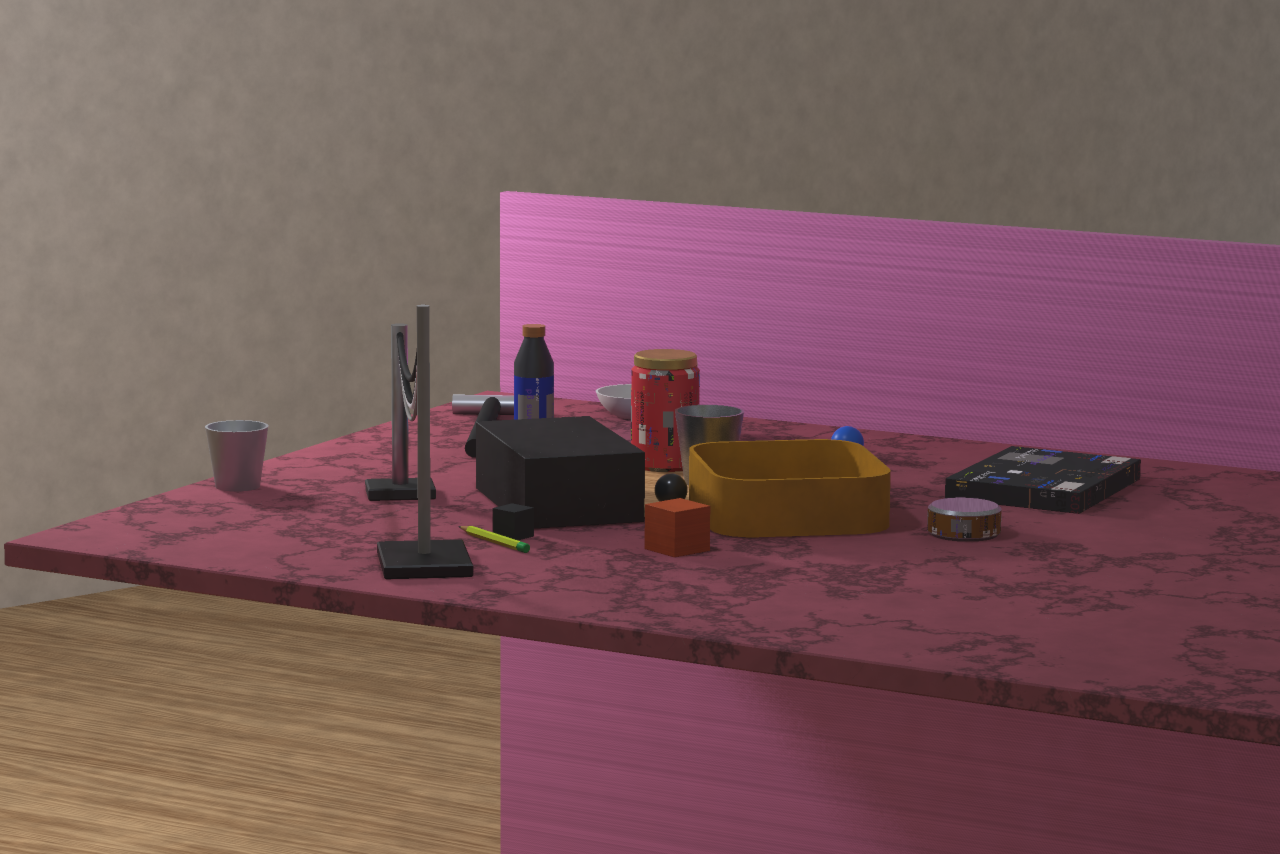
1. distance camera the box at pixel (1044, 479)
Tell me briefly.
Roughly 387 cm from the viewpoint.
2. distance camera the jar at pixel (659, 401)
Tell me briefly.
Roughly 400 cm from the viewpoint.
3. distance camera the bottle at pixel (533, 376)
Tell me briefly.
Roughly 414 cm from the viewpoint.
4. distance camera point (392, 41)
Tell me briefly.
Roughly 692 cm from the viewpoint.
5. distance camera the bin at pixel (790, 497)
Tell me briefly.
Roughly 366 cm from the viewpoint.
